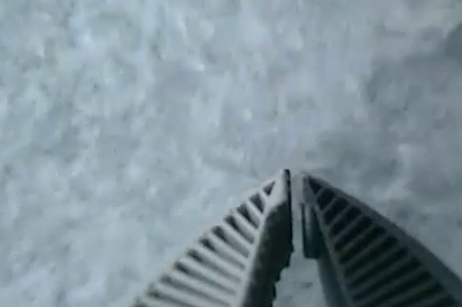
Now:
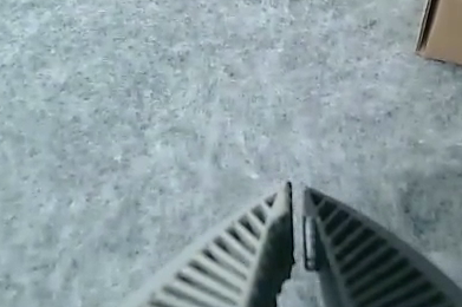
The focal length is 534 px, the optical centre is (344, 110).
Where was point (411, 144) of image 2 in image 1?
[379, 27]
